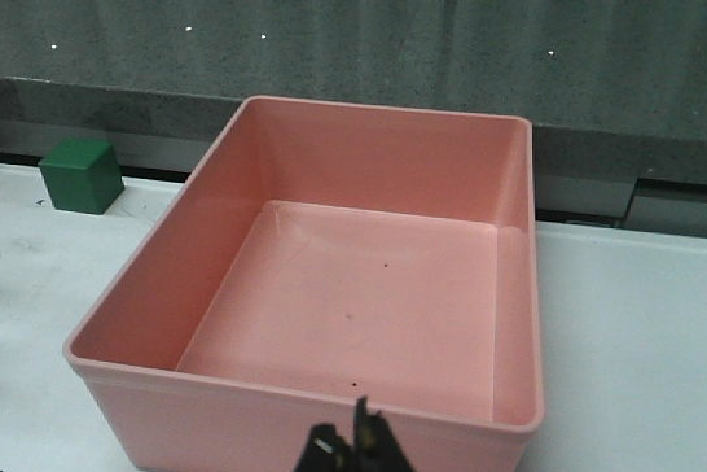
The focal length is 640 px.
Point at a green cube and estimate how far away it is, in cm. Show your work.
Pixel: (82, 175)
Endpoints: (80, 140), (80, 212)
Size in the image = 212 − 140 = 72 px
Real size ≈ 6.5 cm
Distance from the camera = focal length × real size ÷ size in the image = 640 × 6.5 ÷ 72 = 57.8 cm
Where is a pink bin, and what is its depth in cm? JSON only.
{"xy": [341, 256], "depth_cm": 54.0}
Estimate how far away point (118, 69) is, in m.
0.59
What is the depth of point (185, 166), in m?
0.63
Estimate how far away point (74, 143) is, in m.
0.59
